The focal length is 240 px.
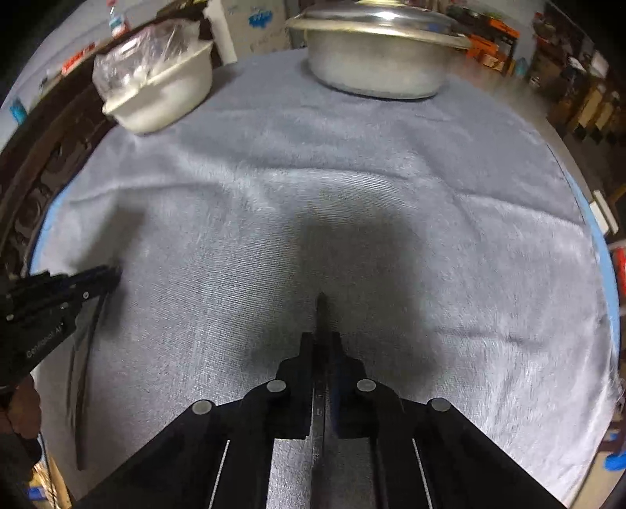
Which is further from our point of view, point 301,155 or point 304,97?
point 304,97

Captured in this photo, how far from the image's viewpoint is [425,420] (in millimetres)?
60

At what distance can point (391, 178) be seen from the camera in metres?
0.16

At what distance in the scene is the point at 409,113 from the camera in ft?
0.64

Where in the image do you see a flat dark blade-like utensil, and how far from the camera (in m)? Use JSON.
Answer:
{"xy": [322, 307], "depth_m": 0.133}

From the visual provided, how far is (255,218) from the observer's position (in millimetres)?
157

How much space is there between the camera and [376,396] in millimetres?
69

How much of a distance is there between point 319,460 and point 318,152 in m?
0.21

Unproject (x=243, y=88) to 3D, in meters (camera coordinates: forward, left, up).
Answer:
(0.245, 0.102, 0.258)

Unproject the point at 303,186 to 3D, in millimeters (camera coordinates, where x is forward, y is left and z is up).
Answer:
(164, 10, 64)

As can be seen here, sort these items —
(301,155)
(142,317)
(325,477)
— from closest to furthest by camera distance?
(325,477), (142,317), (301,155)

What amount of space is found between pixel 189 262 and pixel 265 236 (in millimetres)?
58

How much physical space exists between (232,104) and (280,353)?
28.4cm

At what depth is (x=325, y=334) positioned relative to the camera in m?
0.13

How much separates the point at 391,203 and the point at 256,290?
105mm

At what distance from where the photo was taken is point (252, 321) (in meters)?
0.13

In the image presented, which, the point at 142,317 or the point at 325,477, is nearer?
the point at 325,477

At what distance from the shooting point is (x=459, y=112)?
0.20 meters
